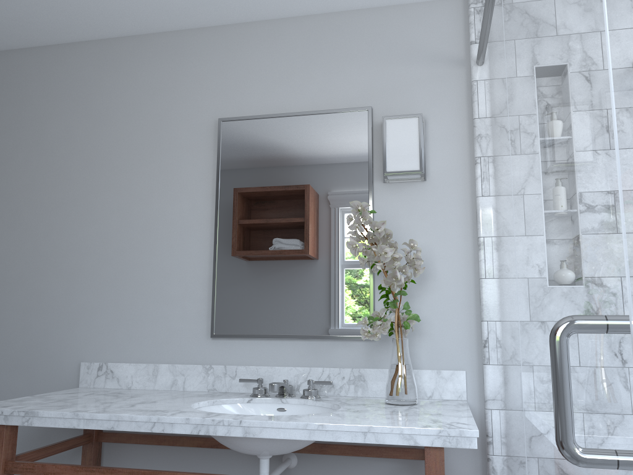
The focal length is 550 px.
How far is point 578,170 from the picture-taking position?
8.95ft

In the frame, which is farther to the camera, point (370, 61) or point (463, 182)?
point (370, 61)

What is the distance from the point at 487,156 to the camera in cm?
342

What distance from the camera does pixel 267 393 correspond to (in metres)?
2.24

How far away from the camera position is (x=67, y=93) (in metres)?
2.71

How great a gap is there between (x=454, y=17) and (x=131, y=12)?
144 centimetres

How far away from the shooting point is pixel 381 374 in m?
2.16

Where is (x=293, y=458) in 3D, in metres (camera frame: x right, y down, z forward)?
(-0.09, 0.88, 2.18)

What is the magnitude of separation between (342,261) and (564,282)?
1009mm

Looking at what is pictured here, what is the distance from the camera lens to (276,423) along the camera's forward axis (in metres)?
1.60

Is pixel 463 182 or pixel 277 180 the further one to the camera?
pixel 277 180

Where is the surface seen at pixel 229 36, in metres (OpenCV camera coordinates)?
(-0.41, -0.94, 2.56)

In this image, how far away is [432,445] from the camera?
1502 mm

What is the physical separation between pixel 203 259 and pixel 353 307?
2.30 feet

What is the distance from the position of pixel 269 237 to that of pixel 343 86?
73 centimetres

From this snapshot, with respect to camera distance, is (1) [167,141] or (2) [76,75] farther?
(2) [76,75]

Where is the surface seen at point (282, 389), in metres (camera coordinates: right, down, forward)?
(-0.13, 0.58, 2.11)

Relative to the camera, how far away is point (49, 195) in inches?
104

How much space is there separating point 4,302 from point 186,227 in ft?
3.19

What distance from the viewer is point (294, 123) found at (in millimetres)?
2396

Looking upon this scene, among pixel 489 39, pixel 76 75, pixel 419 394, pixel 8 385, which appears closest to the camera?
pixel 419 394

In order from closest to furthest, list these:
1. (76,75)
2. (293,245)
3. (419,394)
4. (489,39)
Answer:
(419,394), (293,245), (76,75), (489,39)

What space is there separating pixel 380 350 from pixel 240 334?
586 mm
